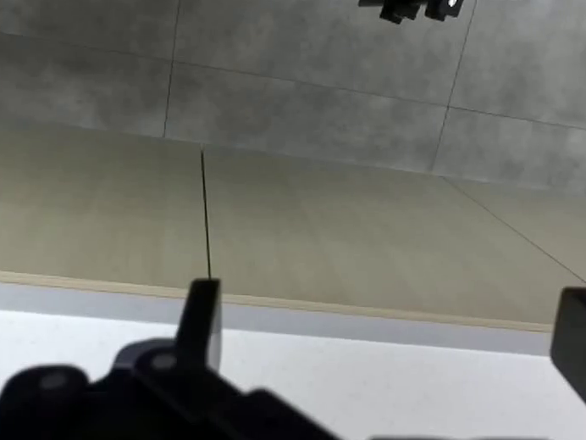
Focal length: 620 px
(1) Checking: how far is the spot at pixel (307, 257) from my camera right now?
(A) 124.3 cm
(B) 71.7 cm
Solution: B
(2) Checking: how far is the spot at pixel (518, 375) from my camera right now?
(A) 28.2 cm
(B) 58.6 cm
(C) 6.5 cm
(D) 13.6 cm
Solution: B
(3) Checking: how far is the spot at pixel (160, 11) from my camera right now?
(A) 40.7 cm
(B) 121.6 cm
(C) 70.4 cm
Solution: B
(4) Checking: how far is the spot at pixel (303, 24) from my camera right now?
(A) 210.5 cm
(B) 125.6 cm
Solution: B
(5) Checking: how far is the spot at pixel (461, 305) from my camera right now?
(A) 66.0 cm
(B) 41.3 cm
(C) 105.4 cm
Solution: A
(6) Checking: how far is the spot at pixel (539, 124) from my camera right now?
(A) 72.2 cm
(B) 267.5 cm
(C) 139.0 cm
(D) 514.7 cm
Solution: C
